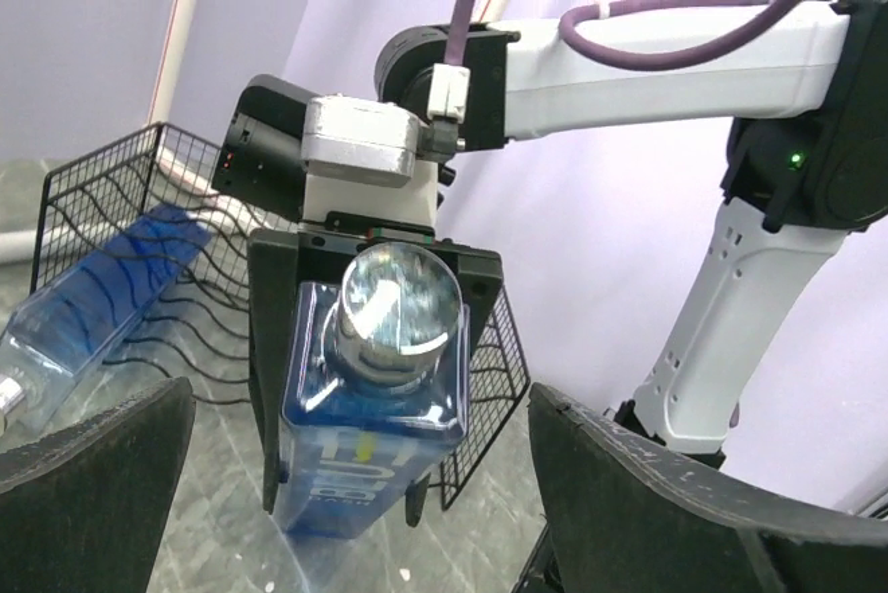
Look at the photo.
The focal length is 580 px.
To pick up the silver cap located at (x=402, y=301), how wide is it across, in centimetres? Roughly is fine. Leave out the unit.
4
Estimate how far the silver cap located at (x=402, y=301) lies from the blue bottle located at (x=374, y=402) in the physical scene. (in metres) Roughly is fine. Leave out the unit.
0.04
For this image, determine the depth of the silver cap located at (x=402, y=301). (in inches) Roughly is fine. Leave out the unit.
7
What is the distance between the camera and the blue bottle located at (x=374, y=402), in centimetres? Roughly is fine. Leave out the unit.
19
